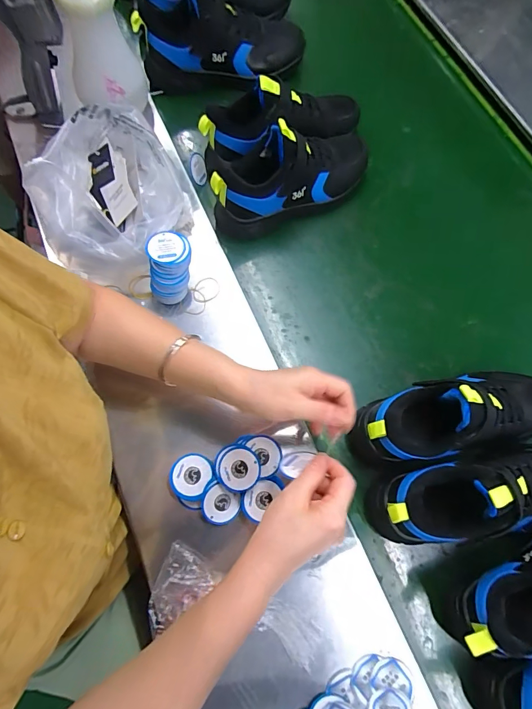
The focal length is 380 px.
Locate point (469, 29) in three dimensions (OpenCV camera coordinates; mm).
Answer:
(385, -614, 716)

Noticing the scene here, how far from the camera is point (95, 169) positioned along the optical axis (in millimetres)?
532

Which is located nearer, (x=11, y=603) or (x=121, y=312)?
(x=11, y=603)

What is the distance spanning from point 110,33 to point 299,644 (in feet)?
2.703

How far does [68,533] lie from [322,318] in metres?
0.410

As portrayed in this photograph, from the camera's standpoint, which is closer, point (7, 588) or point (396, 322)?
point (7, 588)

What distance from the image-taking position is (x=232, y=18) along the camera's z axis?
24.11 inches

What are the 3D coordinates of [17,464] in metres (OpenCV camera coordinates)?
(-0.177, 0.078, 0.269)

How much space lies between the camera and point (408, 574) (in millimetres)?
470

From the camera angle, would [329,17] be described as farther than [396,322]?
Yes

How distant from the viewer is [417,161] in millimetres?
670

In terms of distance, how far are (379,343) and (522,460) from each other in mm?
223

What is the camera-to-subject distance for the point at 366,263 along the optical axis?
0.600 metres

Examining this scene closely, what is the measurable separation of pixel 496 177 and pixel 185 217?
0.545 meters

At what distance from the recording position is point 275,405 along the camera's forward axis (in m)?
0.370

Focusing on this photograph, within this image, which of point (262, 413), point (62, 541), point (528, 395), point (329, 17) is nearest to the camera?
point (62, 541)

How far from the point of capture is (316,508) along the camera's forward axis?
1.097 feet

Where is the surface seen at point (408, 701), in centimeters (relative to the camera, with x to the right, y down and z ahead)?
(15.1, 36.8, 40.1)

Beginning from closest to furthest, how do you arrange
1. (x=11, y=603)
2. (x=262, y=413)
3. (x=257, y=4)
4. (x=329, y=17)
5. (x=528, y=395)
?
(x=11, y=603), (x=262, y=413), (x=528, y=395), (x=257, y=4), (x=329, y=17)

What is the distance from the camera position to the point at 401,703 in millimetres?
399

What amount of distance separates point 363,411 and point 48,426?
371mm

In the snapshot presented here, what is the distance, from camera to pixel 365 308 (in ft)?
1.883

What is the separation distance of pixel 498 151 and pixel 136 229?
25.42 inches
